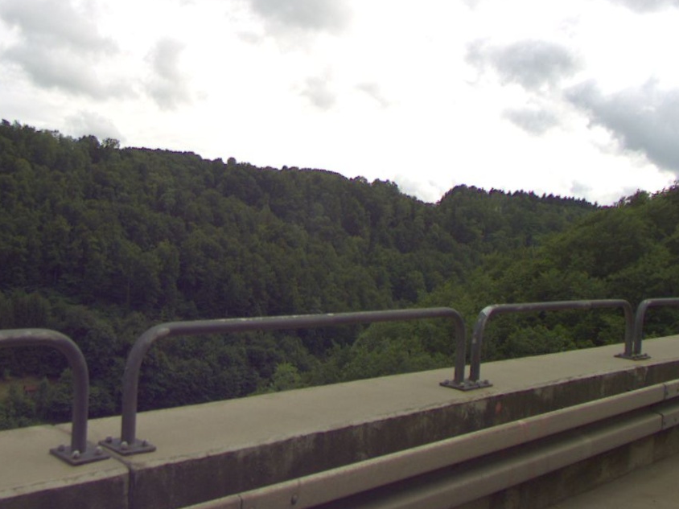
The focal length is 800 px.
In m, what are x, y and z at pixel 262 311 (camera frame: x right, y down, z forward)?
(-0.30, 0.21, 3.05)

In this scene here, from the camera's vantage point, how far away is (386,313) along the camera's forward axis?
3.63 m

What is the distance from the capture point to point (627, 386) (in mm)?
5664

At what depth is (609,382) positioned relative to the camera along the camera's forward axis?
5479 mm

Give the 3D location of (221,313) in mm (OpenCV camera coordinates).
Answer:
(-425, 206, 2840)

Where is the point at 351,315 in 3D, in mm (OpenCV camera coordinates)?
(38, 257, 3500)

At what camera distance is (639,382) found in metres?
5.83

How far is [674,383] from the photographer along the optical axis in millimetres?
5672

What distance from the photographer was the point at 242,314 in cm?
297

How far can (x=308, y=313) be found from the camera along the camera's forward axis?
3232 millimetres

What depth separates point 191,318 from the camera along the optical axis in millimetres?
2784

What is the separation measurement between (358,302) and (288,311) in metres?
0.37

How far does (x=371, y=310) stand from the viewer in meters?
3.55
